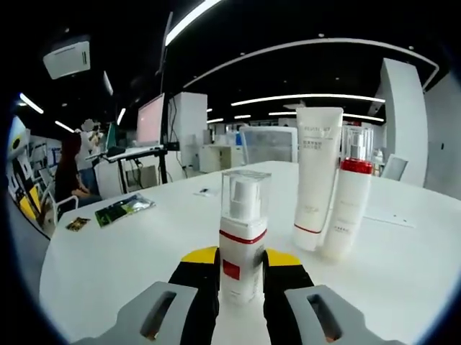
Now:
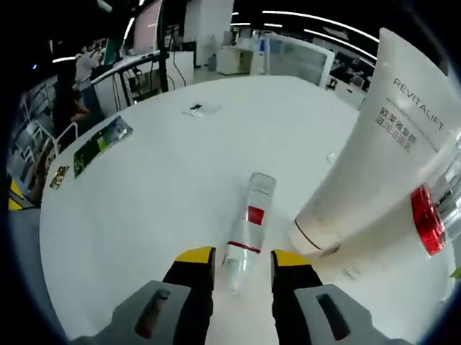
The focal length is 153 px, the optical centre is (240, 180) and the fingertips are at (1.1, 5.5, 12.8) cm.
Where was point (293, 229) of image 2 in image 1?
[296, 233]
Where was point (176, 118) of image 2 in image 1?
[190, 198]
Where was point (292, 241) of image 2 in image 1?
[297, 243]
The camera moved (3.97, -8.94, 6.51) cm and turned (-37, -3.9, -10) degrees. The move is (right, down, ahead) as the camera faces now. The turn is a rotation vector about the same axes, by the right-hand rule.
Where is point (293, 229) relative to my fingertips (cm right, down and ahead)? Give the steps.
Same point in image 1: (296, 233)
Lens distortion: small
With the camera's turn undone = (296, 233) rotated by (37, 3.9, 10) degrees = (305, 141)
Parallax in y = 141 - 229 = -88 px
Pixels from centre = 141 - 180 = -39 px
Depth = (focal length * move down - pixels from centre * move ahead) / parallax = (153 * (-8.94) - (-39) * 6.51) / (-88) = (-1367.82 - (-253.89)) / (-88) = -1113.93 / (-88) = 12.7 cm
Right of the camera: about 4.8 cm
Down from the camera: about 4.4 cm
Offset = (right, down, depth) - fingertips = (4.8, 4.4, 12.7) - (1.1, 5.5, 12.8) = (3.7, -1.1, -0.1) cm
Between the fingers? maybe
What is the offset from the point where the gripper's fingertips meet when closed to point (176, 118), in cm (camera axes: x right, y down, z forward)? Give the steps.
Same point in image 1: (190, 198)
Lens distortion: too large to triangulate
Depth: about 26.3 cm
Right of the camera: about -12.4 cm
Down from the camera: about -12.1 cm
Offset = (right, down, depth) - fingertips = (-12.4, -12.1, 26.3) - (1.1, 5.5, 12.8) = (-13.5, -17.6, 13.5) cm
Between the fingers? no
